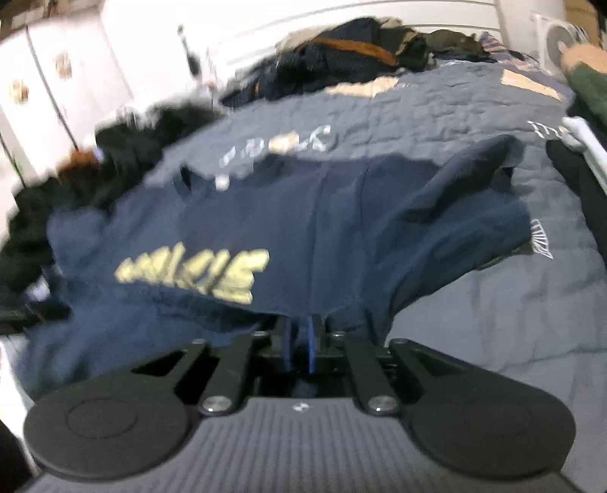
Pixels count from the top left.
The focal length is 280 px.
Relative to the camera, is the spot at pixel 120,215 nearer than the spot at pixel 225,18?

Yep

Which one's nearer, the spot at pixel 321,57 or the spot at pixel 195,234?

The spot at pixel 195,234

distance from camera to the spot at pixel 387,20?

99.2 cm

